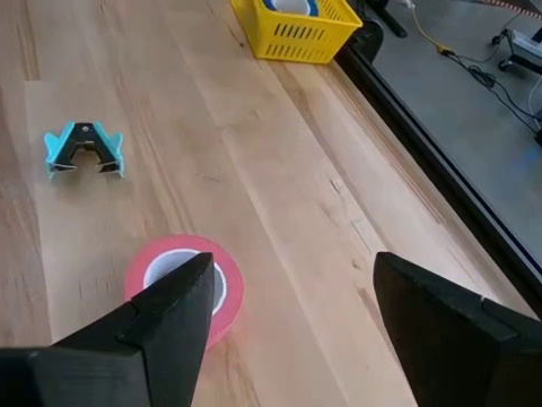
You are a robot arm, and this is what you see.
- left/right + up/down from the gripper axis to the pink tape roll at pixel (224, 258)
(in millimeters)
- 35 mm to the left, then 49 mm down
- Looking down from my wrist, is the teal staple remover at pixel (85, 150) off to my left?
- yes
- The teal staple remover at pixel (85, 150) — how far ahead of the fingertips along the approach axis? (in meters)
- around 0.147 m
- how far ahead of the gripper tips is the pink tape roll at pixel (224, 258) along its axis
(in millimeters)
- around 92 mm
